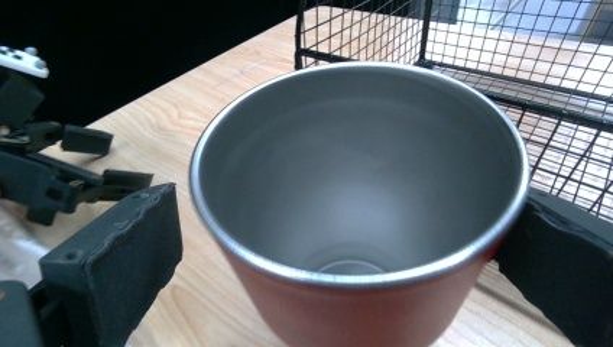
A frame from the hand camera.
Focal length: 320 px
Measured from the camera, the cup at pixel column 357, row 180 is 13.4 cm away.
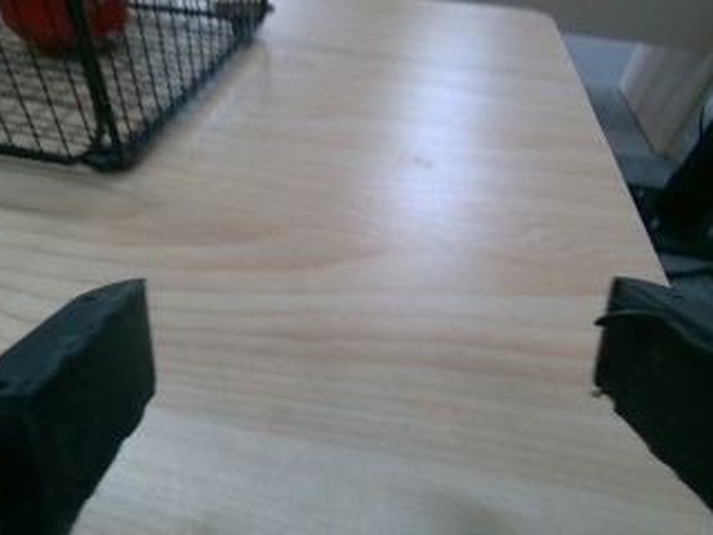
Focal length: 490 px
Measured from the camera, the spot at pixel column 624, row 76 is 204.8 cm away.
